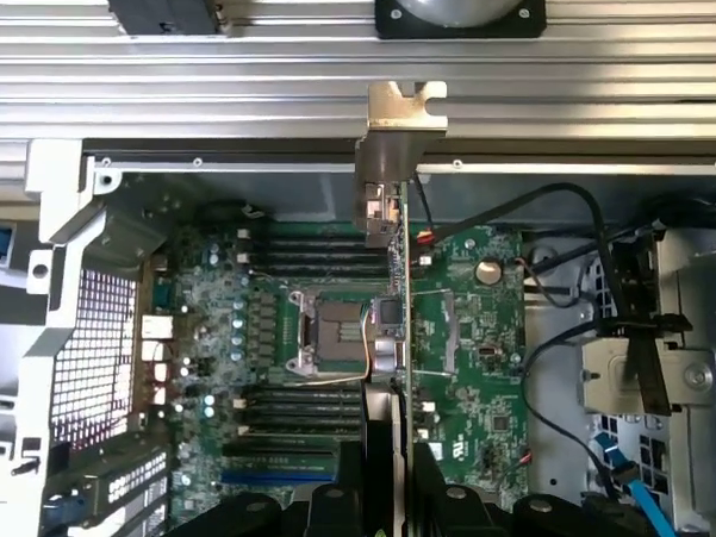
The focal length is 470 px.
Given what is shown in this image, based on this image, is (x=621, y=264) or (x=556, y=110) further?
(x=556, y=110)

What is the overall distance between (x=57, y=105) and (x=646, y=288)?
20.57 inches

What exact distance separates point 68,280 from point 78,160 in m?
0.07

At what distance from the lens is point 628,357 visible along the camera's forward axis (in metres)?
0.30

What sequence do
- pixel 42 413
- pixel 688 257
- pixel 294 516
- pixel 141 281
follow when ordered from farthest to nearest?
pixel 141 281 > pixel 688 257 > pixel 42 413 > pixel 294 516

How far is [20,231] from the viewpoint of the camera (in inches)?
14.94

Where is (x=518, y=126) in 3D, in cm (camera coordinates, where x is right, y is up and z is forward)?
(14.7, 12.9, 43.2)

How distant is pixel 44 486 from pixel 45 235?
129 mm

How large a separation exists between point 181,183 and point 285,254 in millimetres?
117

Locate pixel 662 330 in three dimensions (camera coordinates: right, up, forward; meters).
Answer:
(0.194, -0.039, 0.297)

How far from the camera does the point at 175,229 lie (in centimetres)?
39.9

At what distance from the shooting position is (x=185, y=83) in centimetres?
43.9

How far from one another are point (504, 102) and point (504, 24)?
0.08 meters

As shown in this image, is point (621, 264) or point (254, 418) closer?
point (621, 264)

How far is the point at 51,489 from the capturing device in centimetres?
25.4

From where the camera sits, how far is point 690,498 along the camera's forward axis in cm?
28.7

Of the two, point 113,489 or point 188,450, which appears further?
point 188,450

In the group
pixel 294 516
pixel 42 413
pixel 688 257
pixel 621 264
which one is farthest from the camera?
pixel 621 264

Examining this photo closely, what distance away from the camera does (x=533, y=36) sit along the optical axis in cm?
44.1

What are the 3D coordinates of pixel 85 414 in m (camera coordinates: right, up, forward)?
(-0.170, -0.091, 0.285)

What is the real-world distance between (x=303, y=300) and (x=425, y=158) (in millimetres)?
180

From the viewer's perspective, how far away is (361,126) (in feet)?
1.42

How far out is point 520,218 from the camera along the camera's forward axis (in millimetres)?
369
